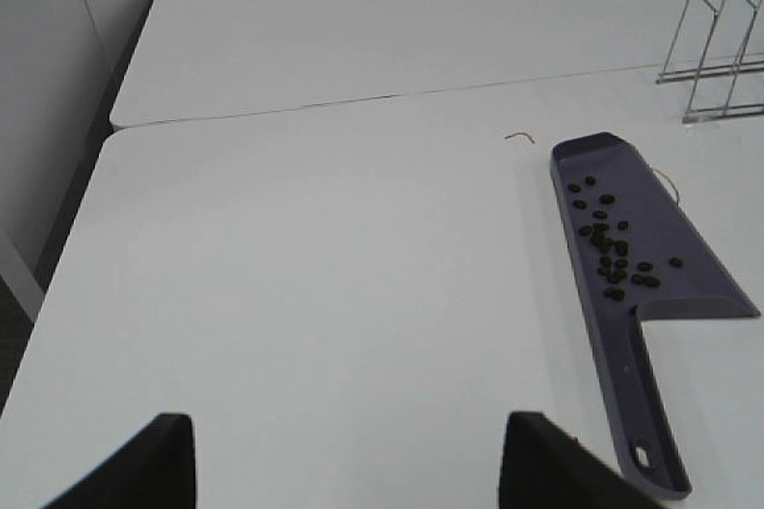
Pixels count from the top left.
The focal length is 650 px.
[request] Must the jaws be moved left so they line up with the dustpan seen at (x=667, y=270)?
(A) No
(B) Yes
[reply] (A) No
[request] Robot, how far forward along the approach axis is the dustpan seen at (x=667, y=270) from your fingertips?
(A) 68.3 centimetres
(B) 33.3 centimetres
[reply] (B) 33.3 centimetres
